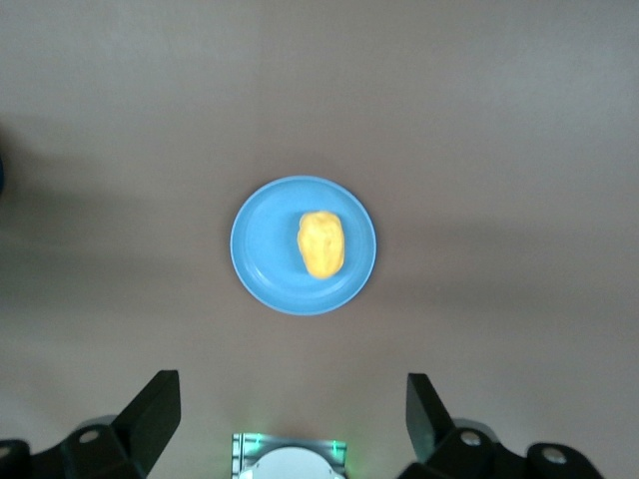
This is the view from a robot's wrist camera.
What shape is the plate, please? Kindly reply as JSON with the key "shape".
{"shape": "round"}

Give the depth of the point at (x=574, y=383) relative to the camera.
Approximately 61.2 cm

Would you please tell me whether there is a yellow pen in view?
No, there is no yellow pen in view.

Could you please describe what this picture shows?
A lumpy yellow item that looks like a potato sits on a round blue plate on a plain greyish surface, with dark gripper parts visible along the bottom edge.

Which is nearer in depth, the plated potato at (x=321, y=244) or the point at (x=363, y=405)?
The plated potato at (x=321, y=244)

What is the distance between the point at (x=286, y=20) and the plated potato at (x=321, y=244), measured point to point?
Approximately 28.1 cm

